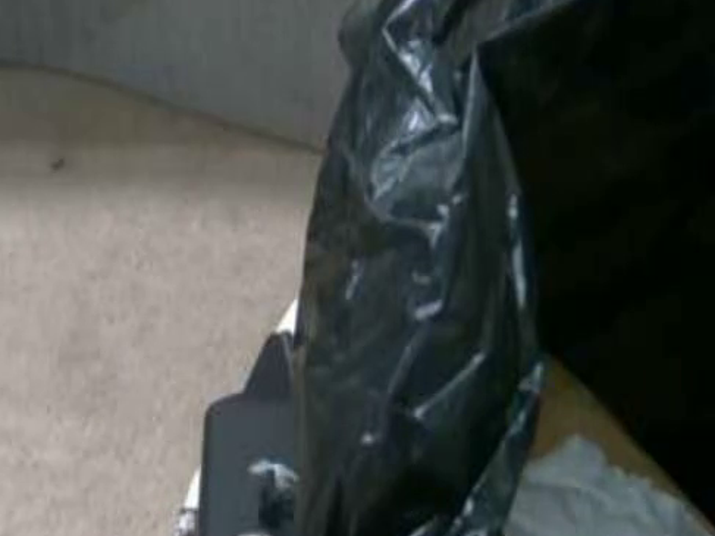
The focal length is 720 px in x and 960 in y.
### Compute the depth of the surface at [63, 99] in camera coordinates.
about 815 mm

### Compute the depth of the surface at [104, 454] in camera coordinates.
about 506 mm

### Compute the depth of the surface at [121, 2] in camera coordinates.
about 763 mm

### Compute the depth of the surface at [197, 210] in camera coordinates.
about 700 mm

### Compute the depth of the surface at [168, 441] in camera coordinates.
about 520 mm

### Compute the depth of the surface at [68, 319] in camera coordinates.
about 591 mm

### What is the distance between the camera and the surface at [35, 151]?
about 748 mm

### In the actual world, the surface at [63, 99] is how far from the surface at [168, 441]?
about 436 mm

